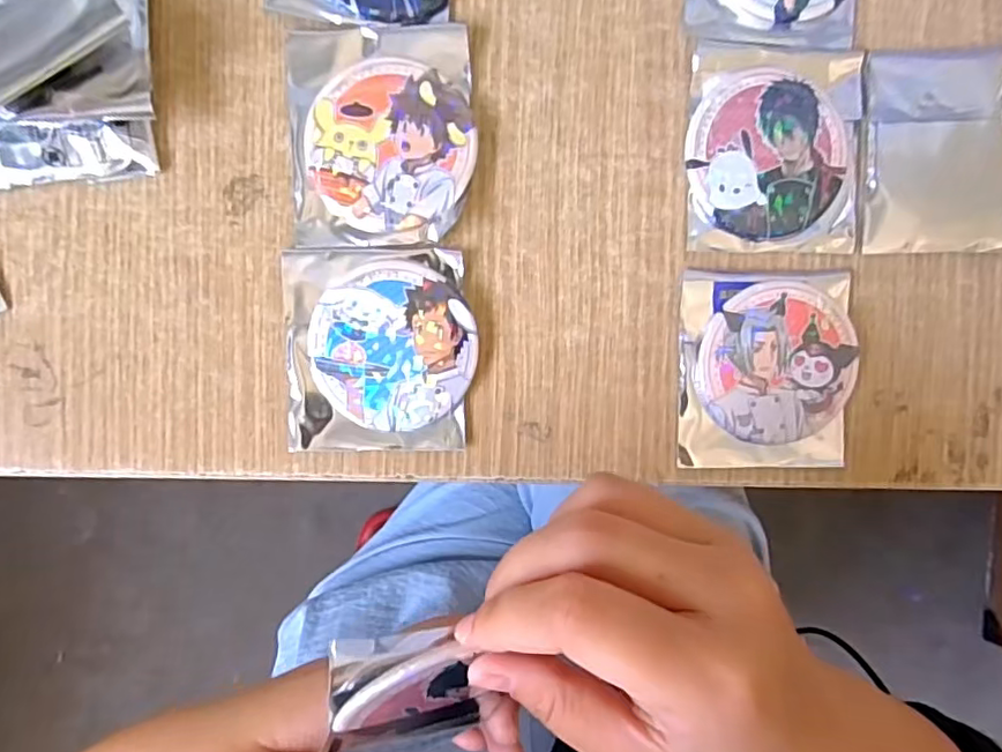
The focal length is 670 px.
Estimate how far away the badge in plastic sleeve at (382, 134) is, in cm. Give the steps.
Opposite edges: (387, 27), (387, 247)
Real size ≈ 8.3 cm
Size in the image = 247 − 27 = 220 px
Depth = focal length × real size ÷ size in the image = 670 × 8.3 ÷ 220 = 25.3 cm
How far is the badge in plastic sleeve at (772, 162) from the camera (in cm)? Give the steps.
Opposite edges: (772, 50), (772, 252)
Real size ≈ 7.9 cm
Size in the image = 252 − 50 = 202 px
Depth = focal length × real size ÷ size in the image = 670 × 7.9 ÷ 202 = 26.2 cm
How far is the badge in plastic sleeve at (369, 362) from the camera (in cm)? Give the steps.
Opposite edges: (380, 250), (380, 450)
Real size ≈ 7.7 cm
Size in the image = 450 − 250 = 200 px
Depth = focal length × real size ÷ size in the image = 670 × 7.7 ÷ 200 = 25.8 cm
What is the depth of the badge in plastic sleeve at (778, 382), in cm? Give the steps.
Opposite edges: (767, 274), (767, 468)
Real size ≈ 7.8 cm
Size in the image = 468 − 274 = 194 px
Depth = focal length × real size ÷ size in the image = 670 × 7.8 ÷ 194 = 26.9 cm
